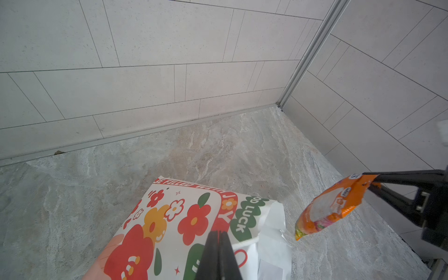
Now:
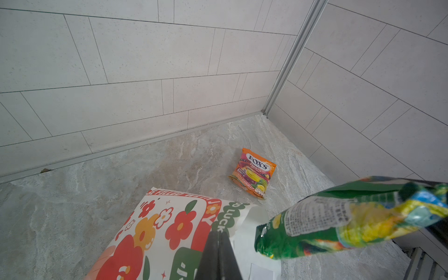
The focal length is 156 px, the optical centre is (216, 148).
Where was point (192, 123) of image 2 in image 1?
[203, 112]
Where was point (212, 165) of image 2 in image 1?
[223, 157]
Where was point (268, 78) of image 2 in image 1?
[286, 68]
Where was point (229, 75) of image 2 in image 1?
[245, 62]
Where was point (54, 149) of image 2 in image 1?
[67, 132]
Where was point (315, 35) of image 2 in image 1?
[344, 20]
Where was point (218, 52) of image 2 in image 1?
[235, 37]
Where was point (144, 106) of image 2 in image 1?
[156, 93]
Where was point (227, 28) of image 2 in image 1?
[247, 9]
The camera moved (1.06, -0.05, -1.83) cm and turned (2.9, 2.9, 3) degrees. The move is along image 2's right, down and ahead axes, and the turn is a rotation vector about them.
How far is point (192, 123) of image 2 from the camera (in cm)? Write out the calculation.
In image 1: (203, 112)
Lens distortion: small
Corrected for the turn = (203, 112) rotated by (-2.9, -2.9, -3) degrees = (194, 121)
Disparity in x = 194 - 192 = 2 px, too small to triangulate
Depth ≈ 65.1 cm
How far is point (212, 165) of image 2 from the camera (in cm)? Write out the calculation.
In image 1: (223, 157)
Lens distortion: small
Corrected for the turn = (223, 157) rotated by (-2.9, -2.9, -3) degrees = (216, 165)
Disparity in x = 216 - 212 = 4 px, too small to triangulate
Depth ≈ 54.9 cm
